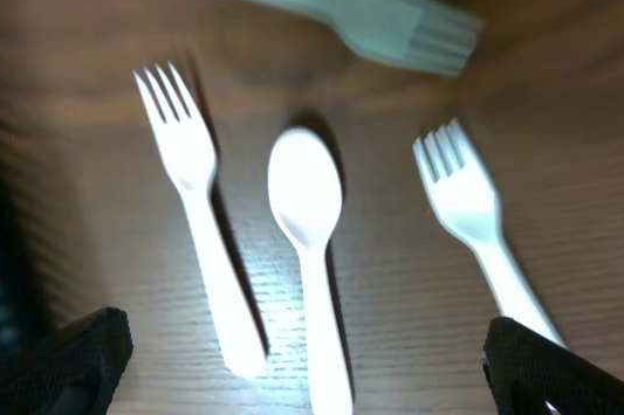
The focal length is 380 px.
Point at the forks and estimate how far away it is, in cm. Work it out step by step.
Pixel: (203, 233)
Opposite edges: (160, 67), (257, 374)
Size in pixels = √((257 − 160)² + (374 − 67)²) = 322 px
True size ≈ 16.8 cm
Distance from the camera = focal length × true size / size in pixels = 380 × 16.8 / 322 = 19.8 cm
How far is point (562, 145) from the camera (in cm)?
16.6
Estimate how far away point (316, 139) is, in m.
0.17
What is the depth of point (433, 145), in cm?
17.0
